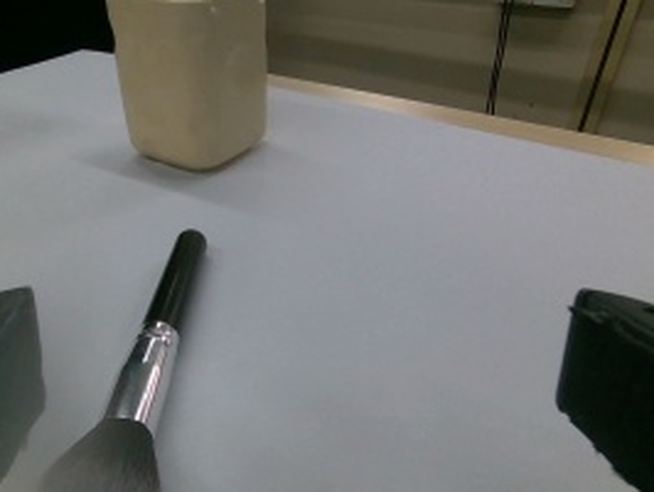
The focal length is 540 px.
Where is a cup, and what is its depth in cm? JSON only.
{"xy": [188, 20], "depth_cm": 30.2}
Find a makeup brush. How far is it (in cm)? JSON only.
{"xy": [99, 485], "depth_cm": 15.8}
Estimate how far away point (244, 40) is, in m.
0.33
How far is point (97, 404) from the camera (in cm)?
20.2
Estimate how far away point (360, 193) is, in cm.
33.2
